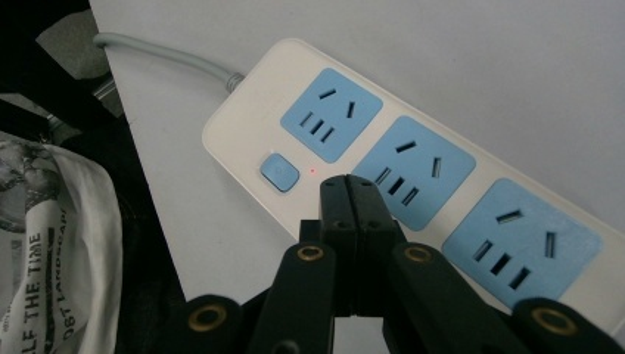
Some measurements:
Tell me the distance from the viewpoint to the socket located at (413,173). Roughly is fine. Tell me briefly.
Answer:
About 12 centimeters.
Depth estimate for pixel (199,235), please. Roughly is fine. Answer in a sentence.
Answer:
That's 18 centimeters.
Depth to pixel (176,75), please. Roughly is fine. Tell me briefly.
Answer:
About 22 centimeters.
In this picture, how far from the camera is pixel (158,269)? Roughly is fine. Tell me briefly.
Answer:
31 centimeters from the camera.
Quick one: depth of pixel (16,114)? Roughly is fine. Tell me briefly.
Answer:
144 centimeters, roughly.
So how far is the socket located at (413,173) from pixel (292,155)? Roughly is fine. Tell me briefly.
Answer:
5 centimeters or so.
